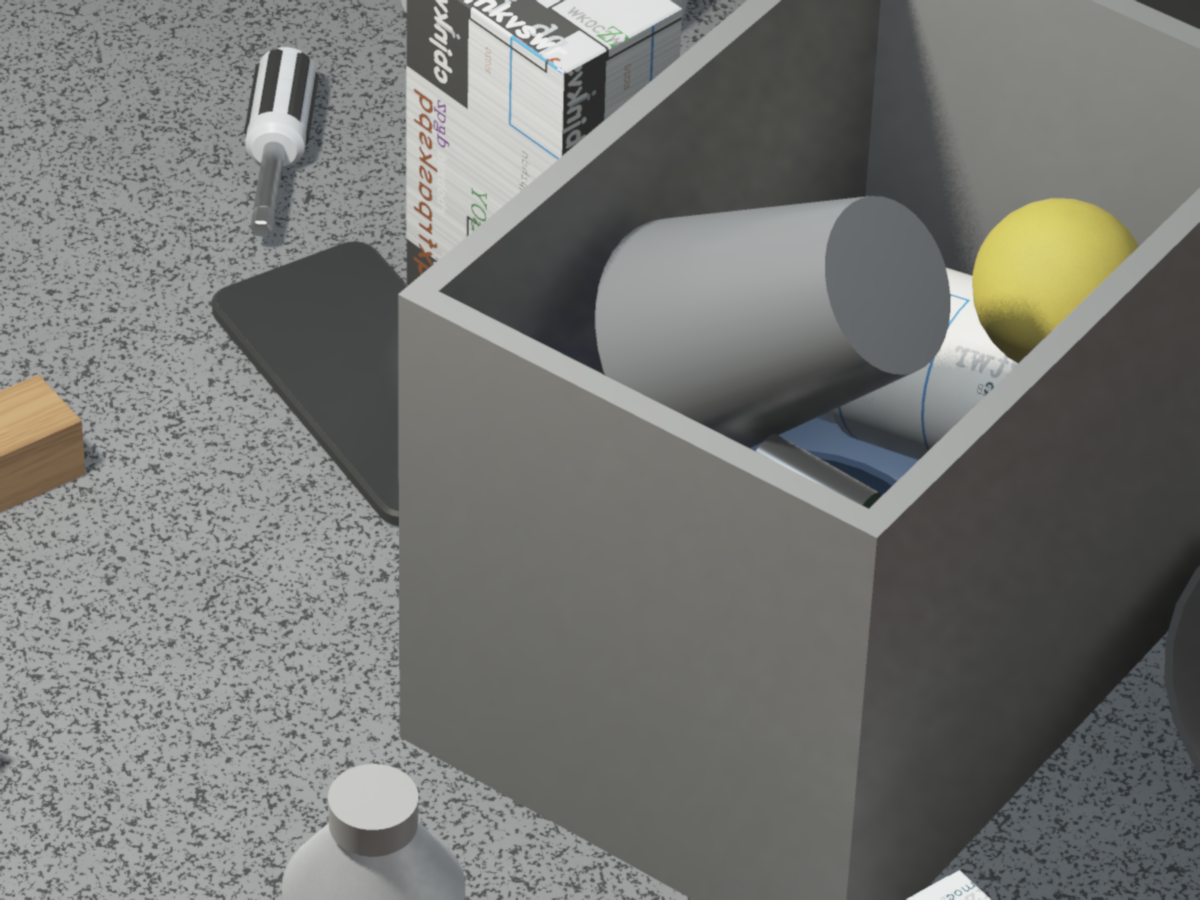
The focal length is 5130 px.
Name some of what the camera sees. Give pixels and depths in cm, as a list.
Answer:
- screwdriver (278, 124): 215.2 cm

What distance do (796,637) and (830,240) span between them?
0.464 ft

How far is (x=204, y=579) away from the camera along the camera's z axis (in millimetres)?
1985

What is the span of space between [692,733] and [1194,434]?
236 millimetres

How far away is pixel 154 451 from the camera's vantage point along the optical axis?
2.04 meters

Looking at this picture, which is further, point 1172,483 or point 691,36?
point 691,36

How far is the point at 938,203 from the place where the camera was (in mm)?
2020

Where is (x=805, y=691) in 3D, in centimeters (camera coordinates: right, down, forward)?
(7.1, 8.3, 176.1)

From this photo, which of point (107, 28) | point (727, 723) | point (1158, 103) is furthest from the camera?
point (107, 28)

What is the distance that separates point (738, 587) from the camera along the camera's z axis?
5.746ft

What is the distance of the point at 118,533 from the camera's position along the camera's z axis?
2003 mm

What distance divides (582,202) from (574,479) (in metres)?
0.12

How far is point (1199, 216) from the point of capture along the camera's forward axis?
1.82 metres

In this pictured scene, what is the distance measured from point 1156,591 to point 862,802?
8.38 inches

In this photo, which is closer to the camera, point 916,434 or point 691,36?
point 916,434

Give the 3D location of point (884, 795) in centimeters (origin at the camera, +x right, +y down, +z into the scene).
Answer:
(10.0, 12.1, 179.9)

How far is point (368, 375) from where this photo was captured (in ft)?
6.77

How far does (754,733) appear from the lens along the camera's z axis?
1.79 m
